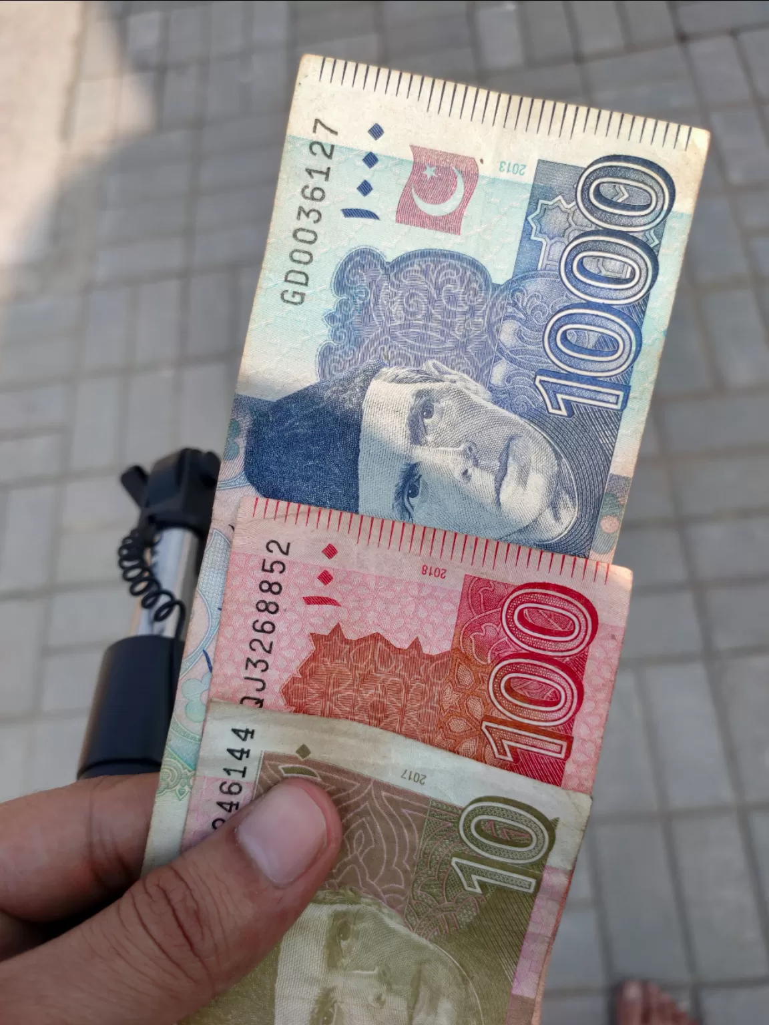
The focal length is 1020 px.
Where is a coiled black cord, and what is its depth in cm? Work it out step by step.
Position in the image: (147, 578)
Edges: (125, 535), (177, 638)
Apparent size = sqrt((177 - 125)^2 + (638 - 535)^2) = 115 px
Real size ≈ 2.7 cm
Depth = focal length * real size / apparent size = 1020 * 2.7 / 115 = 23.9 cm
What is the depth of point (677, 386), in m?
0.335
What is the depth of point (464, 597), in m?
0.196
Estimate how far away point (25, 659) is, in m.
0.324
